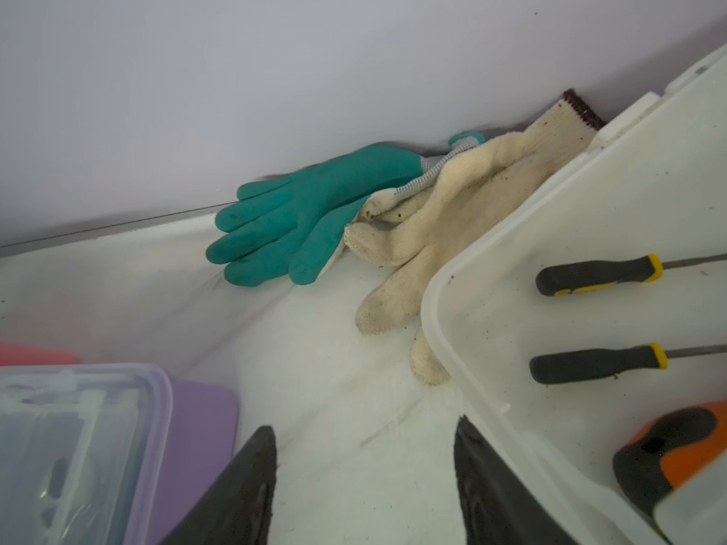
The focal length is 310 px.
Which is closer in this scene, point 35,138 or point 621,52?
point 621,52

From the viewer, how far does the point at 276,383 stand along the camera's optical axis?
0.750 feet

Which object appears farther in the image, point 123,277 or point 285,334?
point 123,277

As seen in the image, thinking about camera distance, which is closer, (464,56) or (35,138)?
(464,56)

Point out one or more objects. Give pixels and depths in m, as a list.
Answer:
- cream glove (440, 226): 0.220 m
- white toolbox (638, 165): 0.214 m

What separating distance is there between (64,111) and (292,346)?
24.3 centimetres

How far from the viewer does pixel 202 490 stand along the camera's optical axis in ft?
0.593

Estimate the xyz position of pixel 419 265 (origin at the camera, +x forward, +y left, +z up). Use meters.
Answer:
(0.217, -0.040, 0.004)

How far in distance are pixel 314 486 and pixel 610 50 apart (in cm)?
34.1

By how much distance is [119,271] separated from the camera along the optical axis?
1.044 ft

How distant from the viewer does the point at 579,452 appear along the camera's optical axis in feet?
0.551

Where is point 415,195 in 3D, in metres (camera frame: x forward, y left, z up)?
(0.237, -0.041, 0.056)

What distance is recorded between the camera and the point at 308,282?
0.773 ft

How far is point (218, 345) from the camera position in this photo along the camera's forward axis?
254mm

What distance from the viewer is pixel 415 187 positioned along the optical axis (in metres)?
0.229

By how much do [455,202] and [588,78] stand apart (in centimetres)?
13.6

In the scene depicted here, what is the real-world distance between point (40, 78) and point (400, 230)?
273 millimetres

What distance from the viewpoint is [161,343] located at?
270mm
